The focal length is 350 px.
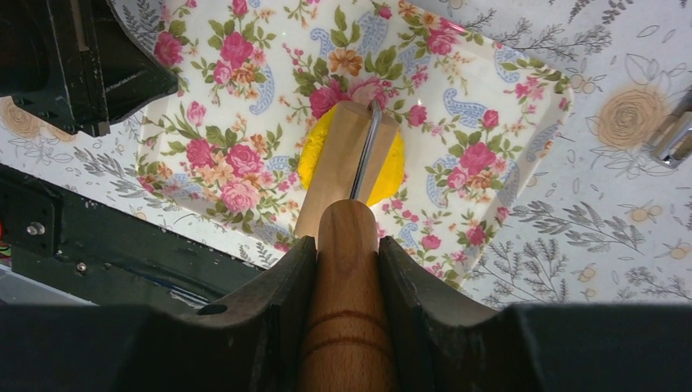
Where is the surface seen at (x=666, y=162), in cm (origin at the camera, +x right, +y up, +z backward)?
(22.0, 2.6, -24.2)

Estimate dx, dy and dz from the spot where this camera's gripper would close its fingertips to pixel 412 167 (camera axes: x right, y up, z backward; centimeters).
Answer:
(5.1, 4.4, -13.3)

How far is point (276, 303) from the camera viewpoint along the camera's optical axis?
0.254 feet

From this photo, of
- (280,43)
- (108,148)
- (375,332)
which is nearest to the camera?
(375,332)

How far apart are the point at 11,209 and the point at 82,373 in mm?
436

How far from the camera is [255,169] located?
0.301 m

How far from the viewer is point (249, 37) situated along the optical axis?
0.265 m

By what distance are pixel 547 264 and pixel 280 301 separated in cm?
28.9

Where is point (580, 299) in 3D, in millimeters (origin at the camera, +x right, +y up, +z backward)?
(202, -87, -306)

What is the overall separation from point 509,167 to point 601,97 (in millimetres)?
77

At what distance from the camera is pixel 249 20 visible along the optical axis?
261 mm

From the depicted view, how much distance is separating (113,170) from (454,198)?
1.007 ft

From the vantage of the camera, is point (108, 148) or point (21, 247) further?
point (21, 247)

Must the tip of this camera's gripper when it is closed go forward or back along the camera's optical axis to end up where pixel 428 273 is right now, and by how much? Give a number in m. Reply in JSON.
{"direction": "back", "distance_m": 0.049}

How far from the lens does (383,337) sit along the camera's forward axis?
0.098 m

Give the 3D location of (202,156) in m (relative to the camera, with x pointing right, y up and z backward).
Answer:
(-0.127, 0.038, -0.304)

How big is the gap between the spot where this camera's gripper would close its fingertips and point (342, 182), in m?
0.069

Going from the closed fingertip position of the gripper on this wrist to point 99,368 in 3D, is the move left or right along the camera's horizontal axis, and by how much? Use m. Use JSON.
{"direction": "left", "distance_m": 0.021}

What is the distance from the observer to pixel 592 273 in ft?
0.973

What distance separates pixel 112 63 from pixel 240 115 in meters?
0.091

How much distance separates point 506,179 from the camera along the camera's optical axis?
27.5 cm

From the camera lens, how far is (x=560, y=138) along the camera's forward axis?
263 mm

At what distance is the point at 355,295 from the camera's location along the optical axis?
0.355 ft

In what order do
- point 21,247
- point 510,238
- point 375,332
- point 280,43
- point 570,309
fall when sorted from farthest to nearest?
1. point 21,247
2. point 510,238
3. point 280,43
4. point 375,332
5. point 570,309

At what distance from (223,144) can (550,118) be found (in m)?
0.255

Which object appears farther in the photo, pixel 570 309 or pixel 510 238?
pixel 510 238

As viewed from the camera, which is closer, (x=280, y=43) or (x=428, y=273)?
(x=428, y=273)
